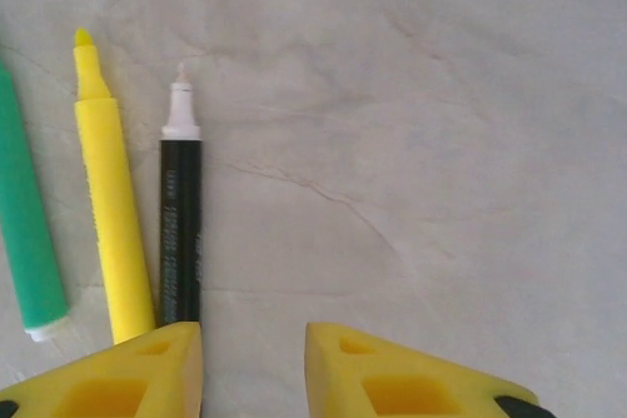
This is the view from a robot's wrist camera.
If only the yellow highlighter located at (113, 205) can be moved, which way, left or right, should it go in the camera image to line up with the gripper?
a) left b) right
b

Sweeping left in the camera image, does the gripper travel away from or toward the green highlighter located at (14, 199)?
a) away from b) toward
b

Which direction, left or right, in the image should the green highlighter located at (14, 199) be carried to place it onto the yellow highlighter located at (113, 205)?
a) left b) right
b

